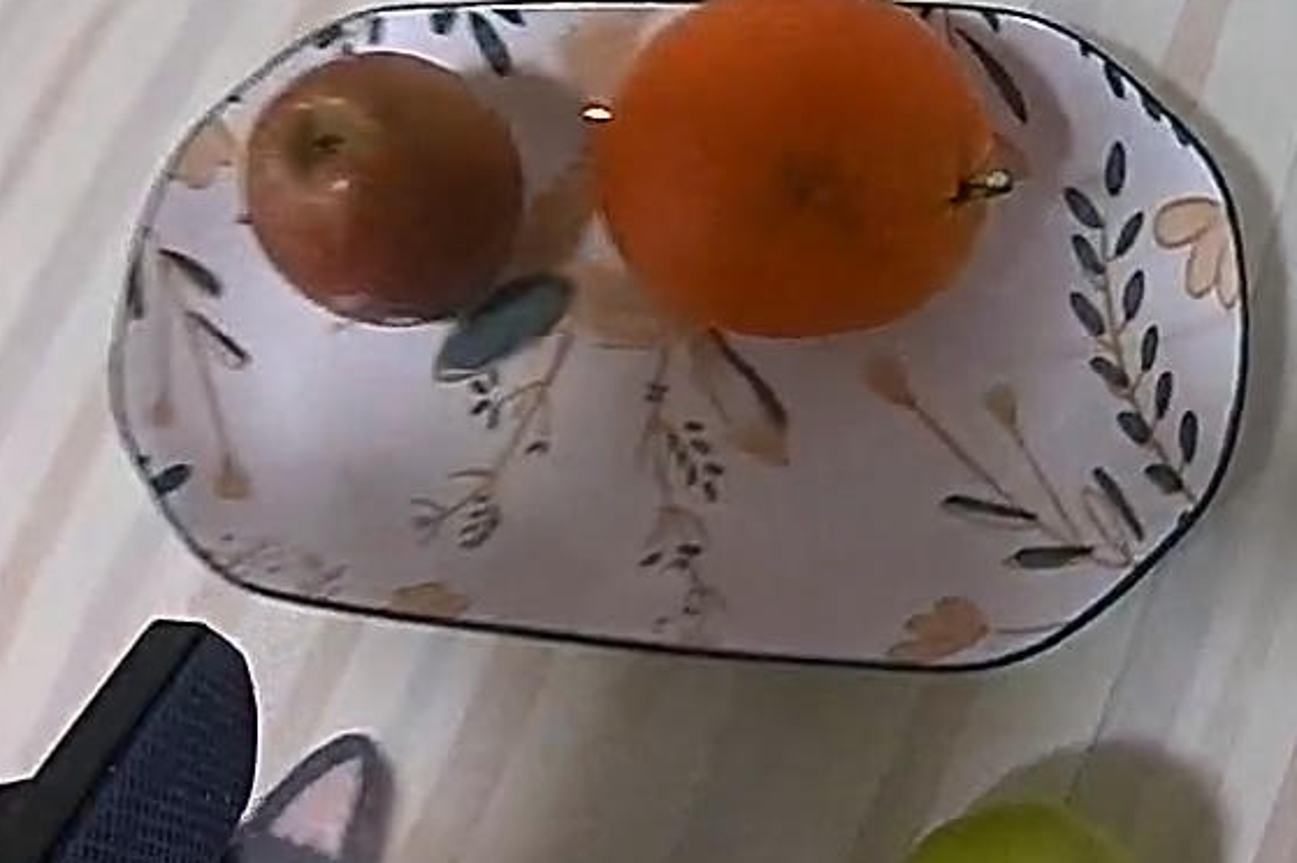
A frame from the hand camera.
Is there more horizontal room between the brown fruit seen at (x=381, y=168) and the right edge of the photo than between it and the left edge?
yes
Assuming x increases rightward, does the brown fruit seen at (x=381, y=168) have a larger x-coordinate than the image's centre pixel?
no
